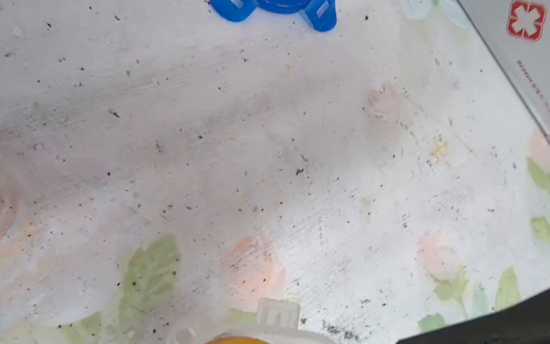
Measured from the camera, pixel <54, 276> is 10 inches away.
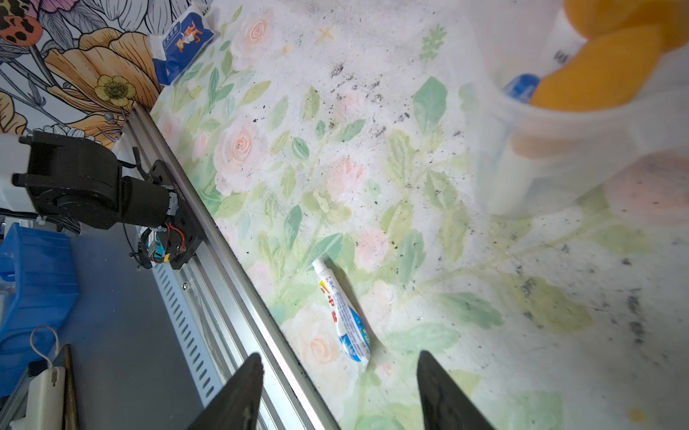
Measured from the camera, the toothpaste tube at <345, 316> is 9 inches away.
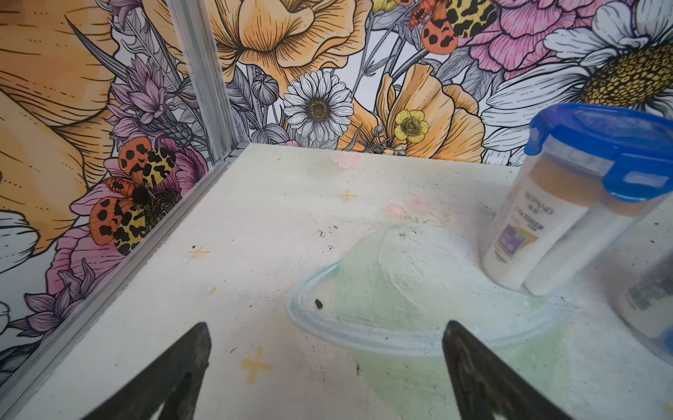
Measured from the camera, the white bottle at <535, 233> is 7 inches away.
